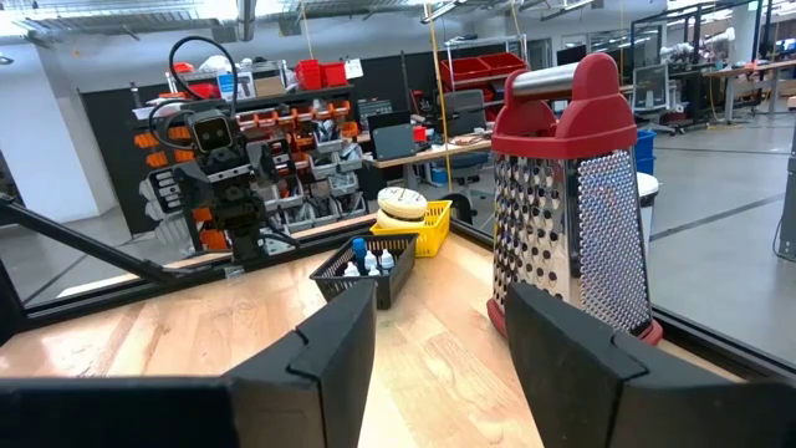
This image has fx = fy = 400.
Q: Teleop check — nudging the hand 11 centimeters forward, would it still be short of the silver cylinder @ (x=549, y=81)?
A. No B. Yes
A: B.
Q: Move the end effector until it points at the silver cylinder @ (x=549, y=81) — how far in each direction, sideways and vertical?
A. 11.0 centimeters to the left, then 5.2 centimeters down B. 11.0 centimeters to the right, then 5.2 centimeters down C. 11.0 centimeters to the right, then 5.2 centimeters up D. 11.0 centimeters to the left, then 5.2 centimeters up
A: C.
